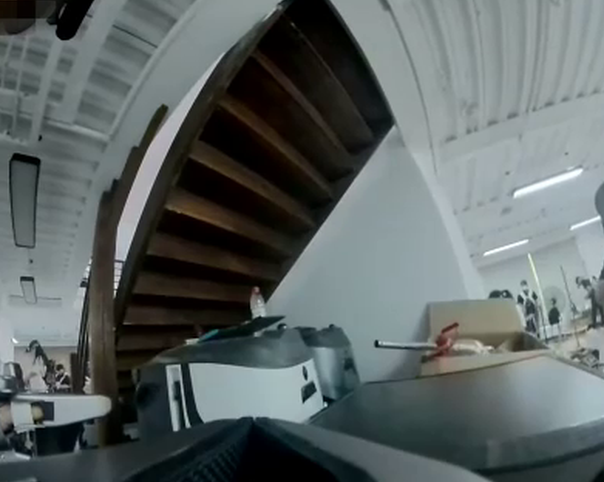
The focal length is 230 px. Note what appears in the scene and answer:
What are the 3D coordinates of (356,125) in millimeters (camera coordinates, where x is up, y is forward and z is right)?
(867, 1766, 414)

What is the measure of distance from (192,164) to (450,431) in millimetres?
1322

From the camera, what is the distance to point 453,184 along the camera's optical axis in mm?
3085

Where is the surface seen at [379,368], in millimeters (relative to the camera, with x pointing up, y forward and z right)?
(-888, 1510, 596)

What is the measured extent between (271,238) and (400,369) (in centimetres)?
135.2

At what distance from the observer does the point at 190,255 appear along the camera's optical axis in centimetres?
133.6

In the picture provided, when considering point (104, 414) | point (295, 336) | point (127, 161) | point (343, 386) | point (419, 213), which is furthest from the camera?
point (419, 213)

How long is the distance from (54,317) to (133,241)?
14.771 ft

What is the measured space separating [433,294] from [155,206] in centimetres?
178.9

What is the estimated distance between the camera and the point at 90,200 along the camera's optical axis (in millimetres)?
1677

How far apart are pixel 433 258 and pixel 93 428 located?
2614mm

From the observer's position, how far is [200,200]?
4.188 ft

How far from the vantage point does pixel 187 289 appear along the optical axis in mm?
1444

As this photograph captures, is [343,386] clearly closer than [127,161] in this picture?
Yes

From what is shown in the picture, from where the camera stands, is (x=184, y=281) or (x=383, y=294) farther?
(x=383, y=294)

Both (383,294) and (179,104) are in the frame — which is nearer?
(179,104)

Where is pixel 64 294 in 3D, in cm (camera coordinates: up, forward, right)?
(-70.1, 284.8, -432.2)

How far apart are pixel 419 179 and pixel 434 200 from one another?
0.664ft

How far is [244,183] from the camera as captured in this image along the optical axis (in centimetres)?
134.7

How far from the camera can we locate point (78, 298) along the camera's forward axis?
2.869 m

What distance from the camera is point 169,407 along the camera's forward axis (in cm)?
53.2

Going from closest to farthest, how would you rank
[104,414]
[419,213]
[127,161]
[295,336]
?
[104,414] → [295,336] → [127,161] → [419,213]

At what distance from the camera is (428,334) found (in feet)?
4.756
